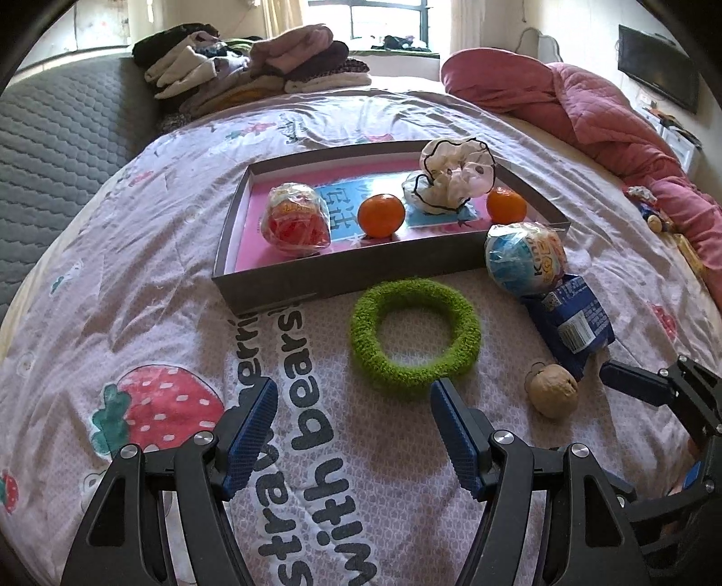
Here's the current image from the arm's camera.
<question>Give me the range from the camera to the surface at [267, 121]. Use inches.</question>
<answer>Maybe 20.6 inches.</answer>
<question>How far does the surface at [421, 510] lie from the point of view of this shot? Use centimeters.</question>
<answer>The camera is 10.6 centimeters from the surface at [421, 510].</answer>
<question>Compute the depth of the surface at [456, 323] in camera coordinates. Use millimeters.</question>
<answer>That's 153 millimeters.</answer>
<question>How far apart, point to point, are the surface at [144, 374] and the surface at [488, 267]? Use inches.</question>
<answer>It's about 9.7 inches.</answer>
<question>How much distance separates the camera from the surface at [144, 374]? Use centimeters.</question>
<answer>The camera is 15.0 centimeters from the surface at [144, 374].</answer>
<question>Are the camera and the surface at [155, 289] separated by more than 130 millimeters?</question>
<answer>Yes</answer>
